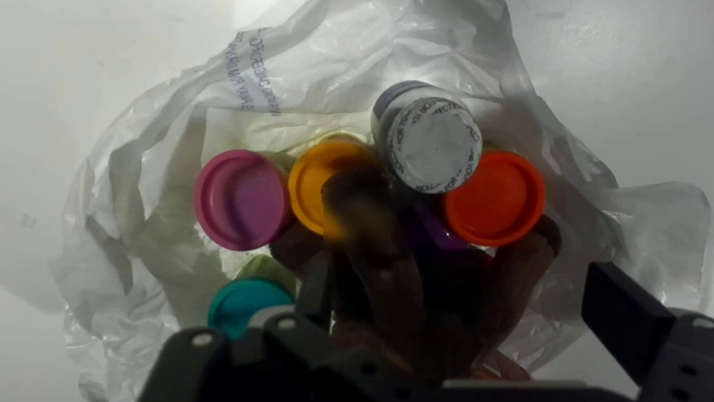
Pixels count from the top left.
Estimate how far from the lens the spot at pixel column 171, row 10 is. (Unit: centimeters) Around 26.1 cm.
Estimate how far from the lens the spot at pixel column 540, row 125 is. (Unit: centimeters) Around 23.7 cm.
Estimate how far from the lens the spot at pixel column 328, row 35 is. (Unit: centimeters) Around 23.8 cm.
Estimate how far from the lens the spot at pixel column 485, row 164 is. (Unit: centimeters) Around 23.4 cm.
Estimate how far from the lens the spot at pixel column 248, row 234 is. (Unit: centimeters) Around 24.8 cm.
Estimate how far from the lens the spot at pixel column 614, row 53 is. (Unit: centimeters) Around 26.3 cm.
